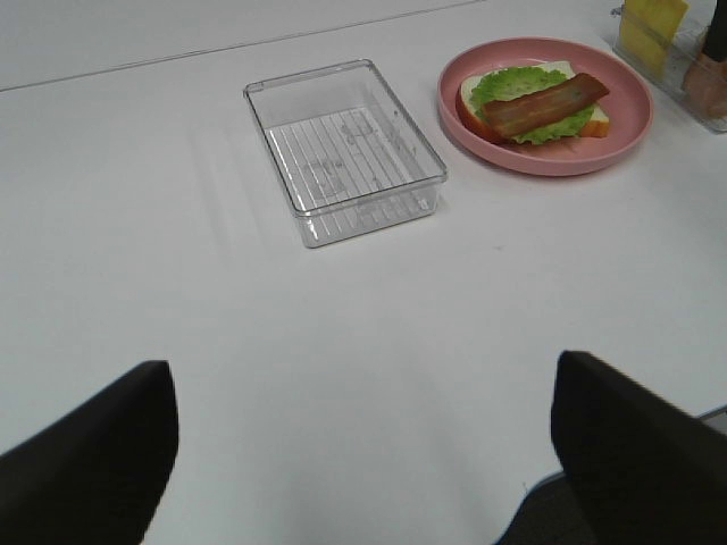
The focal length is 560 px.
The point at 58,405 appears at a camera distance of 38 cm.
The point at 640,103 and the point at 573,374 sit about 54 cm from each other.
Going straight from the point at 218,33 to the point at 634,457 covers 72 cm.
Between the point at 58,405 and the point at 122,336, the distance is 6 cm.
